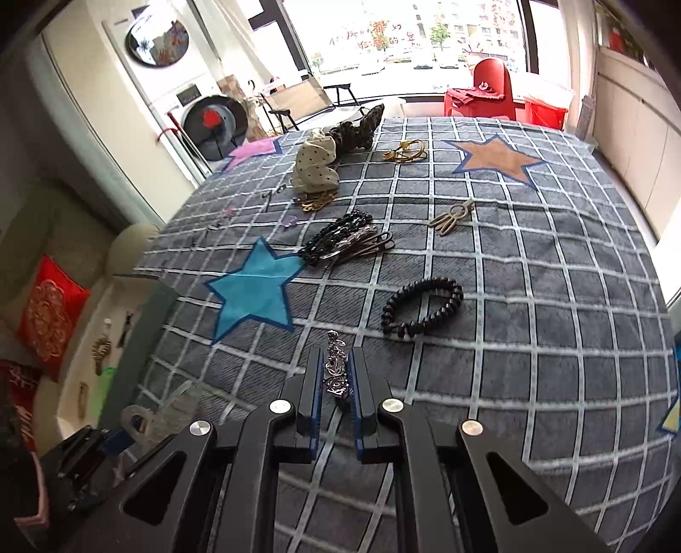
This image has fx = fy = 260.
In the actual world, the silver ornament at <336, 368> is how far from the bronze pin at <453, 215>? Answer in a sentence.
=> Measured point to point, the silver ornament at <336, 368> and the bronze pin at <453, 215> are 19 centimetres apart.
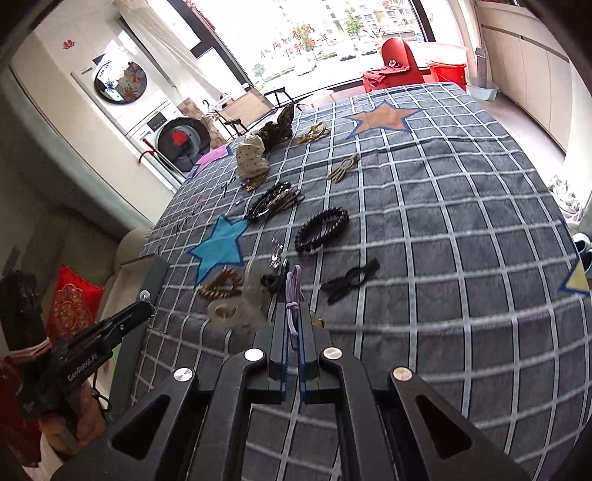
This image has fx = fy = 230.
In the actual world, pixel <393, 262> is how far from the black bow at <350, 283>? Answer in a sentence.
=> Measured point to point, pixel <393, 262> and the black bow at <350, 283> are 4 centimetres apart.
